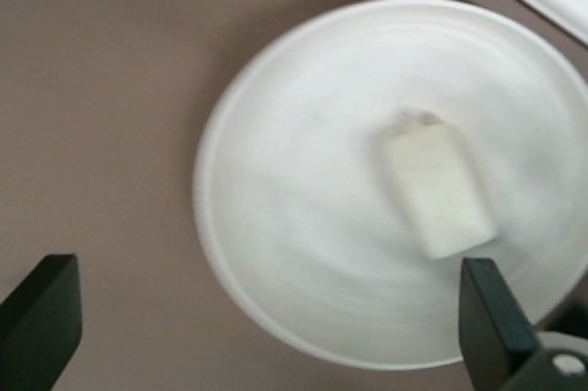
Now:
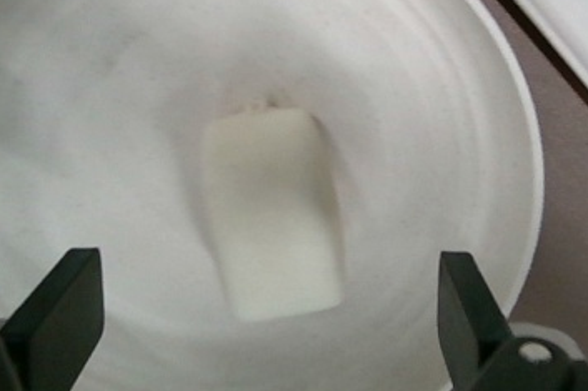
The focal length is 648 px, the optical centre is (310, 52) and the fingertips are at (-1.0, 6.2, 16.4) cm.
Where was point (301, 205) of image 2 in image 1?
[459, 182]
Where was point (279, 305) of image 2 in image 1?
[458, 242]
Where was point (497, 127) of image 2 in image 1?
[571, 110]
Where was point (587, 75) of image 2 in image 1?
out of view
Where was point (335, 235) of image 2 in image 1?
[482, 196]
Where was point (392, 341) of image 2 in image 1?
[534, 255]
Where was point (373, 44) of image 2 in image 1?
[481, 72]
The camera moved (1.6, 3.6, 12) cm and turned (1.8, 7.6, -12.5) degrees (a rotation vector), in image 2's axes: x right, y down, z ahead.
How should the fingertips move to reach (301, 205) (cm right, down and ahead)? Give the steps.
In image 1: (459, 182)
Lens distortion: small
With the camera's turn undone = (459, 182) rotated by (-1.8, -7.6, 12.5) degrees = (339, 220)
Parallax in x = 339 - 301 = 38 px
Pixels from centre = 339 - 310 = 29 px
Depth = (focal length × move right - pixels from centre × move ahead) / parallax = (648 × 1.6 - 29 × 12) / 38 = (1036.8 - 348) / 38 = 688.8 / 38 = 18.1 cm
Right of the camera = (x - centre x) × depth / focal length = (301 - 310) × 18.1 / 648 = -0.3 cm
Down from the camera = (y - centre y) × depth / focal length = (205 - 52) × 18.1 / 648 = 4.3 cm
From the fingertips = (right, down, depth) - fingertips = (-0.3, 4.3, 18.1) - (-1.0, 6.2, 16.4) = (0.7, -1.9, 1.7) cm
Between the fingers? no
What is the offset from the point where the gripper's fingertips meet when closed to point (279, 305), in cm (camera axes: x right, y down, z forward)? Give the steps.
In image 1: (458, 242)
Lens distortion: small
With the camera's turn undone = (458, 242) rotated by (-1.8, -7.6, 12.5) degrees = (325, 279)
Parallax in x = 325 - 279 = 46 px
Pixels from centre = 325 - 310 = 15 px
Depth = (focal length × move right - pixels from centre × move ahead) / parallax = (648 × 1.6 - 15 × 12) / 46 = (1036.8 - 180) / 46 = 856.8 / 46 = 18.6 cm
Right of the camera = (x - centre x) × depth / focal length = (279 - 310) × 18.6 / 648 = -0.9 cm
Down from the camera = (y - centre y) × depth / focal length = (305 - 52) × 18.6 / 648 = 7.3 cm
From the fingertips = (right, down, depth) - fingertips = (-0.9, 7.3, 18.6) - (-1.0, 6.2, 16.4) = (0.1, 1.1, 2.2) cm
Between the fingers? no
